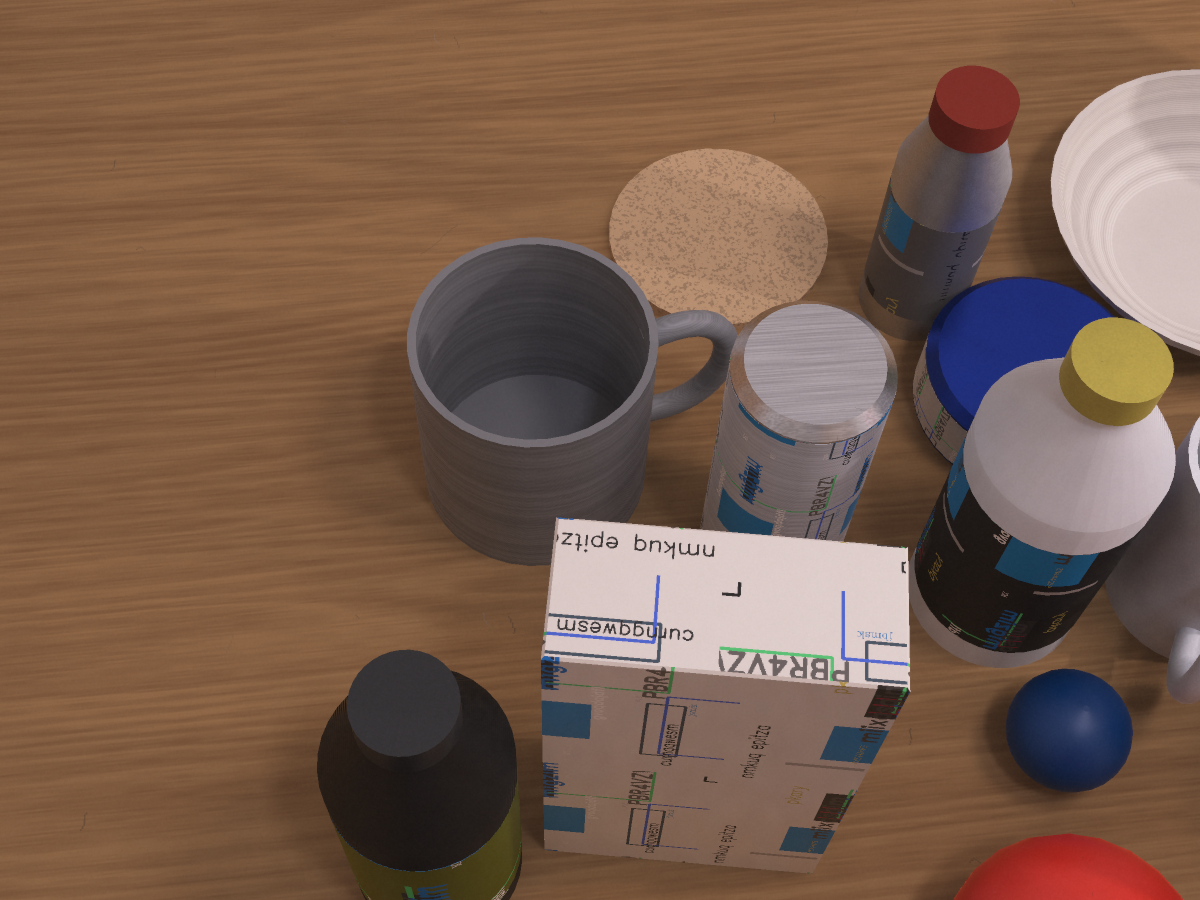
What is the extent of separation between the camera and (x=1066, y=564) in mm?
513

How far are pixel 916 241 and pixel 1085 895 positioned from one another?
9.93 inches

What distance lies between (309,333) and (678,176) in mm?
176

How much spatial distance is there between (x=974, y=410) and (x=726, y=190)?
0.16 meters

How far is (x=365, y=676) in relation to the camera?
424 millimetres

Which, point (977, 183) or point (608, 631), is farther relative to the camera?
point (977, 183)

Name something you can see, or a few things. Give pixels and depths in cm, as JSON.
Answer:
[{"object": "can", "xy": [799, 422], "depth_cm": 48.6}, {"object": "bottle", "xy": [1045, 496], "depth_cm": 49.1}]

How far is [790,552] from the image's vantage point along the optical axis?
1.367 ft

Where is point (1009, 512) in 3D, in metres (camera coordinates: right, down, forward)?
(0.130, 0.020, 0.502)

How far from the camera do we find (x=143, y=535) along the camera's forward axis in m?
0.61

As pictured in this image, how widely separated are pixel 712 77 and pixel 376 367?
216 mm

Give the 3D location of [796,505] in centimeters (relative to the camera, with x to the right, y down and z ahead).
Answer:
(6.5, 1.8, 52.3)

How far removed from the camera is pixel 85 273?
0.67 meters

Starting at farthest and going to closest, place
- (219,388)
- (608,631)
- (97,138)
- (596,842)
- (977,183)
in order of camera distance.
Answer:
1. (97,138)
2. (219,388)
3. (977,183)
4. (596,842)
5. (608,631)

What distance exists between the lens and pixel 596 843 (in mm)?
540

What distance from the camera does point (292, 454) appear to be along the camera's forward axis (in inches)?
24.75

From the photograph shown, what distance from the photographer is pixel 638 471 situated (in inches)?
23.36

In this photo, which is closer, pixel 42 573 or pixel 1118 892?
pixel 1118 892
